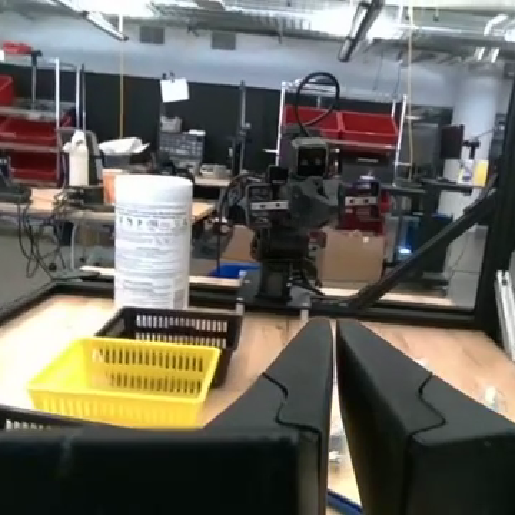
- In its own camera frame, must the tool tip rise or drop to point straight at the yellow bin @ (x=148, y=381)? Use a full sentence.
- As shown by the wrist cam, the gripper reaches the yellow bin @ (x=148, y=381) in aim by moving down.
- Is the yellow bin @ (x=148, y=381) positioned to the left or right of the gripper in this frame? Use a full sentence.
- Compared with the jaws, the yellow bin @ (x=148, y=381) is off to the left.
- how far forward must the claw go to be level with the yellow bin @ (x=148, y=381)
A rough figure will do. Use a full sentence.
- Projected onto the approach axis, the distance from the fingertips to the yellow bin @ (x=148, y=381) comes to 31cm.
